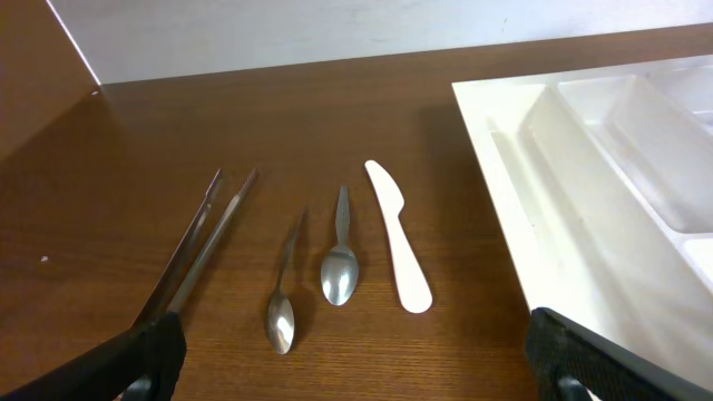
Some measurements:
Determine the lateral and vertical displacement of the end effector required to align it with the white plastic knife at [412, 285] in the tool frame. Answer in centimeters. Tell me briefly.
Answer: The gripper should go 4.1 cm right and 9.9 cm down.
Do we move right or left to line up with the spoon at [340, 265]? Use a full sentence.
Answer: Relative to the gripper, the spoon at [340, 265] is on the left.
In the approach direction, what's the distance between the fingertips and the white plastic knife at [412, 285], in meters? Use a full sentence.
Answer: Ignoring sideways offset, the white plastic knife at [412, 285] is ahead of the fingertips along the gripper's axis by 0.140 m.
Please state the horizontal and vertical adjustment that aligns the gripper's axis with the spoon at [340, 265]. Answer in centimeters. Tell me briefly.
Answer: Move 1.3 cm left and 9.0 cm down.
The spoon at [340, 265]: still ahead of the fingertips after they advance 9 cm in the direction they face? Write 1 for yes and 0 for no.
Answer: 1
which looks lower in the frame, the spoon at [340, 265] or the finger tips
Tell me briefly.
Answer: In the frame, the finger tips appear lower than the spoon at [340, 265].
